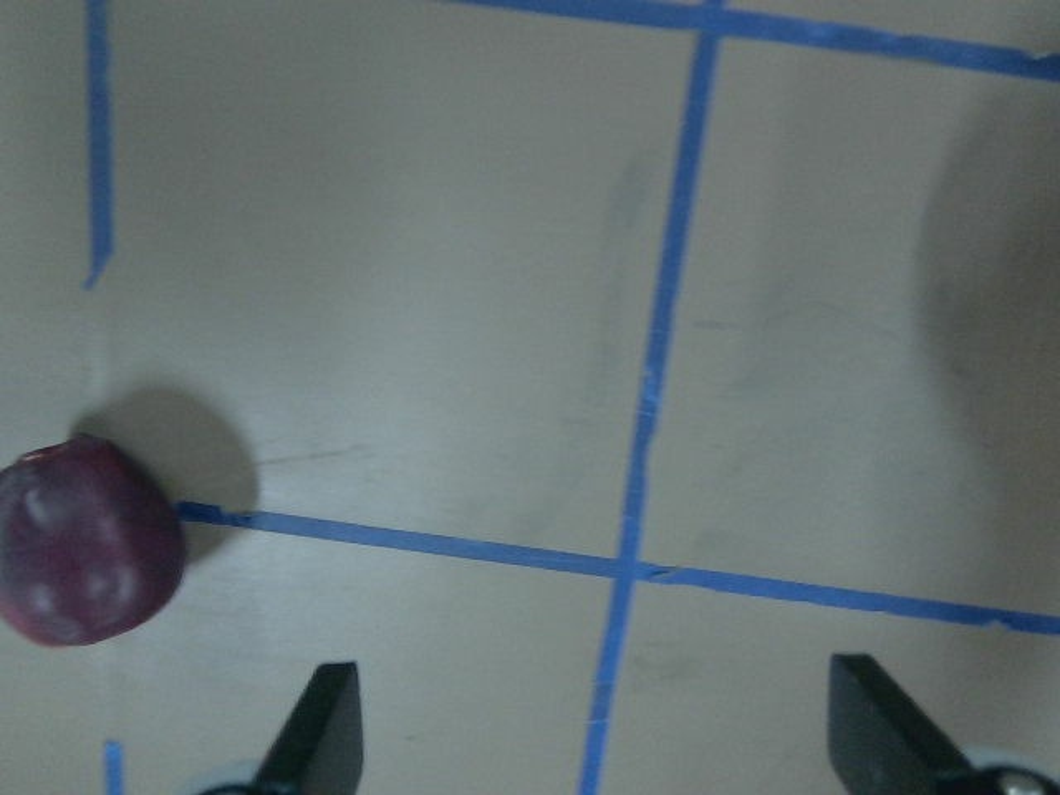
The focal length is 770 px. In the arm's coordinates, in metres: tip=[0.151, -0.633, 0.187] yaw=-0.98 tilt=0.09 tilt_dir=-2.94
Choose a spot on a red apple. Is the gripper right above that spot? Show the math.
Red apple: pixel (93, 550)
Going straight down, the gripper lands at: (574, 447)
Offset right in the picture ≈ -0.188 m
Offset up in the picture ≈ -0.023 m
Picture right, in the arm's axes = (cos(yaw), sin(yaw)) = (cos(-0.98), sin(-0.98)) = (0.557, -0.830)
Picture up, in the arm's axes = (-sin(yaw), cos(yaw)) = (0.830, 0.557)
Move = offset right × picture right + offset up × picture up = -0.188 × (0.557, -0.830) + (-0.023) × (0.830, 0.557) = (-0.124, 0.143) m
New position = tip + move = (0.151, -0.633) + (-0.124, 0.143) = (0.027, -0.490) m
Length of the move = √((-0.124)² + 0.143²) = 0.189 m
Lined up (within 0.02 m)? 0.189 ≥ 0.02, so no
